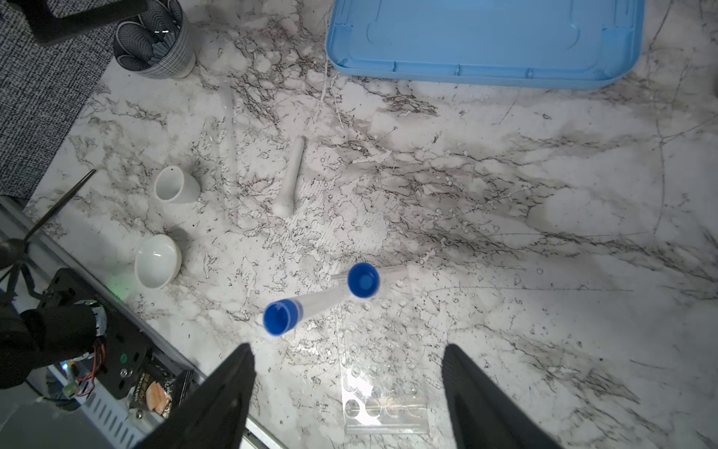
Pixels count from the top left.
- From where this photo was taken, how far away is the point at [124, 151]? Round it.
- 15 inches
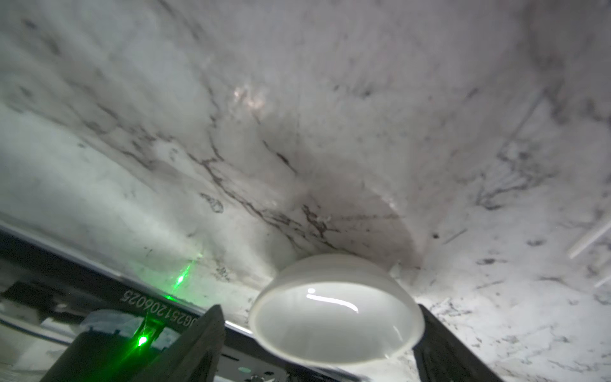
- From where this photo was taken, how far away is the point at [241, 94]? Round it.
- 2 inches
